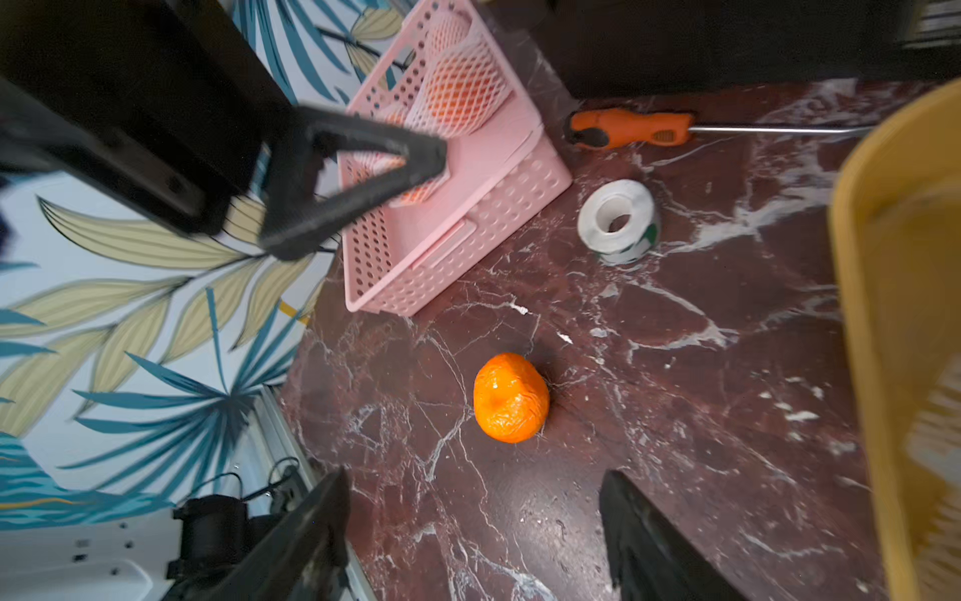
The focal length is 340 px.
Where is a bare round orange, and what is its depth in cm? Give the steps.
Location: (512, 398)
Endpoints: (479, 424), (540, 374)
Size in the image = sqrt((540 - 479)^2 + (424 - 374)^2) = 79 px
Real size ≈ 6.1 cm
Depth = focal length * real size / size in the image = 340 * 6.1 / 79 = 26.3 cm
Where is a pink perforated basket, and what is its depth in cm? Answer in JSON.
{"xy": [469, 235], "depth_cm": 31.5}
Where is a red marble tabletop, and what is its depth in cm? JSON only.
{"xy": [677, 365], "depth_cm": 22.5}
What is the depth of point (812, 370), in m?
0.184
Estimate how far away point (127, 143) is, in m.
0.101
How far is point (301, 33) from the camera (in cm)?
55.0
